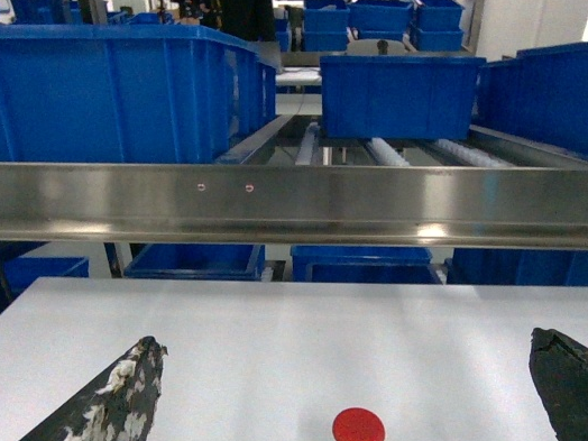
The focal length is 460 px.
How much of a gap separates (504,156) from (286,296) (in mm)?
506

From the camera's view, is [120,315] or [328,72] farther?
[328,72]

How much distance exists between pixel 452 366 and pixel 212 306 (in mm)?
303

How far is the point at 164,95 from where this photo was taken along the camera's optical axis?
1.730 feet

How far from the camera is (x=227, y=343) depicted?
51.8 centimetres

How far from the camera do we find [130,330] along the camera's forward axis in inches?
21.50

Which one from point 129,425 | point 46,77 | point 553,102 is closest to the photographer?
point 129,425

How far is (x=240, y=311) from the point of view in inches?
22.67

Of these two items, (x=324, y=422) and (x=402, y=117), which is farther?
(x=402, y=117)

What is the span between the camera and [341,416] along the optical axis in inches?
12.91

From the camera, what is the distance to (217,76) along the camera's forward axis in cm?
60.8

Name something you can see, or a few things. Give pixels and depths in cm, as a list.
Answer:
- red button (358, 434): 31.5 cm

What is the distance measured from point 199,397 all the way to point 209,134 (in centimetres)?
31.3

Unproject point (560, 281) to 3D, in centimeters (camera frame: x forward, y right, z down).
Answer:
(89.0, 54.2, 12.4)

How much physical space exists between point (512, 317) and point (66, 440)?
1.910ft

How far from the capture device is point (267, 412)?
42.6cm

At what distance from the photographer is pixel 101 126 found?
541 millimetres

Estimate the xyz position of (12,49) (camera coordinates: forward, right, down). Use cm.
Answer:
(50.9, -30.3, -18.4)
